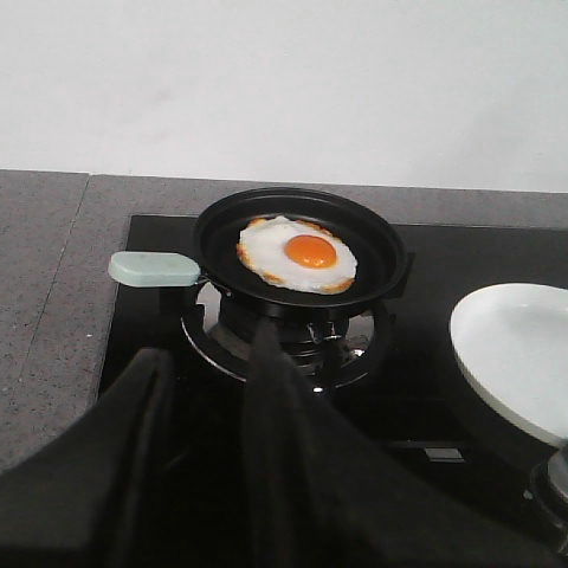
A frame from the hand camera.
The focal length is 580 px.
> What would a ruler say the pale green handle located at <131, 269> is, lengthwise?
62 millimeters
